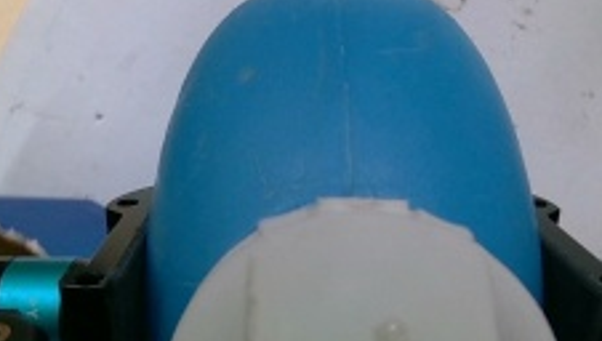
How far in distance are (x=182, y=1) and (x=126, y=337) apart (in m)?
0.371

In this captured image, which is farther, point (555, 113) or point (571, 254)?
point (555, 113)

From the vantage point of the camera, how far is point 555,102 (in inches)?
15.56

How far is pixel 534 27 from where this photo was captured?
398 mm

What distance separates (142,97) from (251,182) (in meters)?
0.356

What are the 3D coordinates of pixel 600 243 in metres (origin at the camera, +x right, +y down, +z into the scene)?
(0.199, 0.049, 0.390)

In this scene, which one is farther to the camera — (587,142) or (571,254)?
(587,142)

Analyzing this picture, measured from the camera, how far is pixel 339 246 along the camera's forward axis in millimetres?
65

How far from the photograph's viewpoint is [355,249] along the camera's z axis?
0.211 feet

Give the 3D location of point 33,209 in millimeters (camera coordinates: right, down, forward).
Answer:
(-153, 22, 321)

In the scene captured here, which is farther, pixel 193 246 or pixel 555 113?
pixel 555 113

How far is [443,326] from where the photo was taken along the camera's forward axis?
0.189 feet

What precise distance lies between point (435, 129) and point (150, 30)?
1.208 feet

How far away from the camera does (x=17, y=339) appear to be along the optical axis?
0.222ft

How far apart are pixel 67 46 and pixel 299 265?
1.352 feet

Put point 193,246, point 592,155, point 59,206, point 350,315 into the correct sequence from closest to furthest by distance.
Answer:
1. point 350,315
2. point 193,246
3. point 59,206
4. point 592,155

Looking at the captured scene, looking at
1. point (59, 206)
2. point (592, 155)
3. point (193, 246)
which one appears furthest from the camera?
point (592, 155)

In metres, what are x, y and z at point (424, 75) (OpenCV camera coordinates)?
(0.019, -0.014, 0.092)

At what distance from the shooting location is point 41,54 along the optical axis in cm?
42.5

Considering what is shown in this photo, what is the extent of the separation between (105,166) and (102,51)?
8.3cm

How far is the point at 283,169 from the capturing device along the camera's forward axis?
0.082 metres

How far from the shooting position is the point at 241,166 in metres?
0.084
